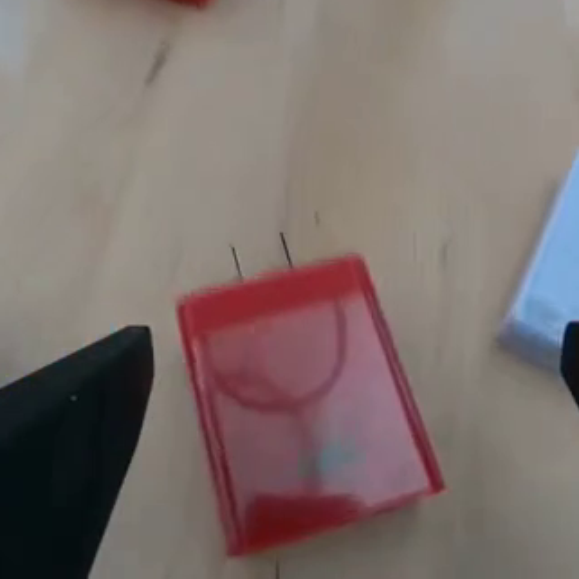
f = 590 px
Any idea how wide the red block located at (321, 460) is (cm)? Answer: 4.3 cm wide.
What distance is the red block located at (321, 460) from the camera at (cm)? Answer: 11.6 cm or so.
